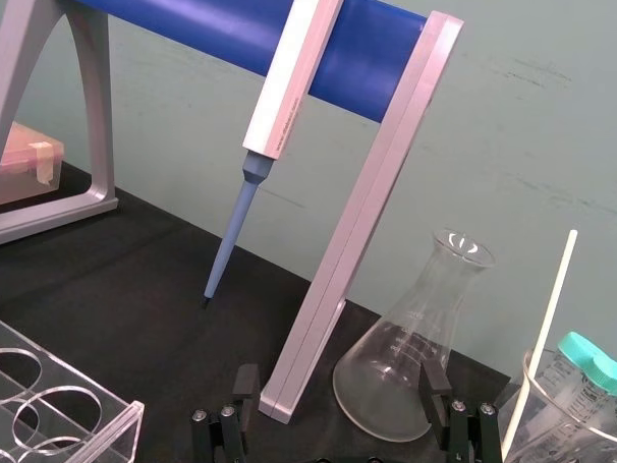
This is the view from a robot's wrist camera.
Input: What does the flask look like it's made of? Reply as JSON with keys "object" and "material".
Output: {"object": "flask", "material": "clear glass"}
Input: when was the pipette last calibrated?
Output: Can't tell from the photo.
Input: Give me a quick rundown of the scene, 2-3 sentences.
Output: A lab bench with a black surface against a grey-green wall, seen at a tilt. A pipette hangs on a stand with a blue crossbar, with a conical flask to its right and a beaker holding teal-capped tubes and a white stick at the far right. A clear rack with round holes sits at lower left, and dark gripper fingers show at the bottom edge.
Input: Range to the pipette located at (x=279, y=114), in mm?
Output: approximately 230 mm
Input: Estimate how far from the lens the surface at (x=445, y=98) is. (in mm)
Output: approximately 571 mm
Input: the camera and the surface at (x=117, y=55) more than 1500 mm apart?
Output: no
